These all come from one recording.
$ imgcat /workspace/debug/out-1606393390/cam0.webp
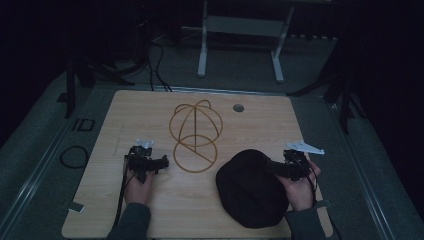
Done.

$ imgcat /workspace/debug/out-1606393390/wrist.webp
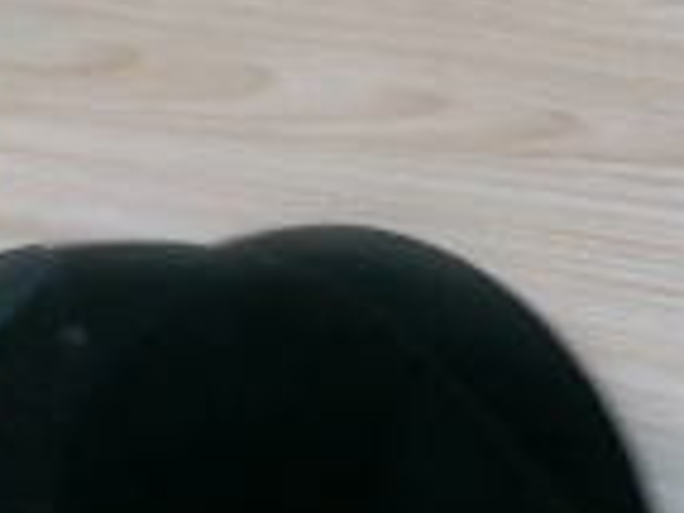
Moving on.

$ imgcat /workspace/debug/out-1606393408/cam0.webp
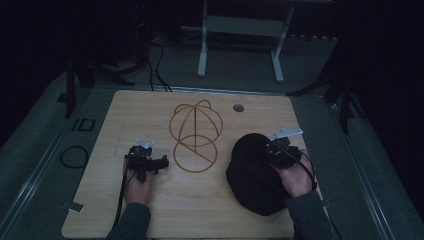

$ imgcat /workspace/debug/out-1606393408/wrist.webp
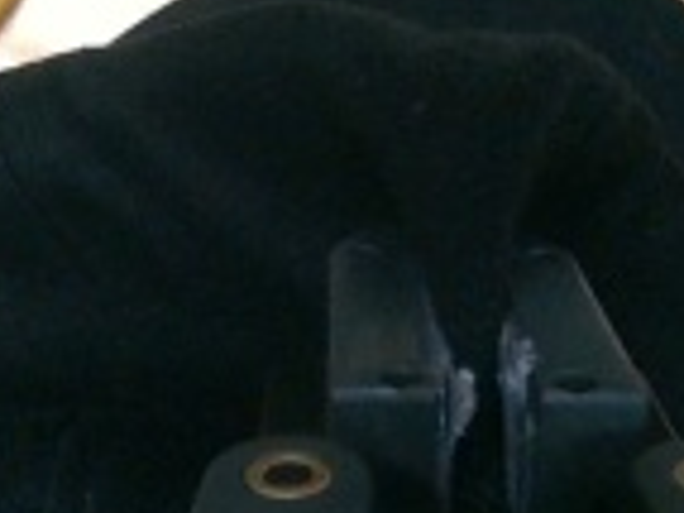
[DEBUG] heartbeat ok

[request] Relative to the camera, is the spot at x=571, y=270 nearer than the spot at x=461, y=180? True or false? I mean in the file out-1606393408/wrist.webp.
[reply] true
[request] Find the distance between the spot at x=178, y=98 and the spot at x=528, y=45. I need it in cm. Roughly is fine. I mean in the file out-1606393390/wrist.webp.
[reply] 10 cm
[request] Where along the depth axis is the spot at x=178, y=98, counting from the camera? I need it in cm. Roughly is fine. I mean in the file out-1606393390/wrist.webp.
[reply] 30 cm
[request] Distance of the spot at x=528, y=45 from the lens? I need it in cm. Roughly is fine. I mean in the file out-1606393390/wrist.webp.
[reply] 29 cm
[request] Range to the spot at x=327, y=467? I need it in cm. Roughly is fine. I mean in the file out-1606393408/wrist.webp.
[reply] 7 cm
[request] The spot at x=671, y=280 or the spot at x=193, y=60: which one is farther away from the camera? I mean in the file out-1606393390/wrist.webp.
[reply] the spot at x=193, y=60
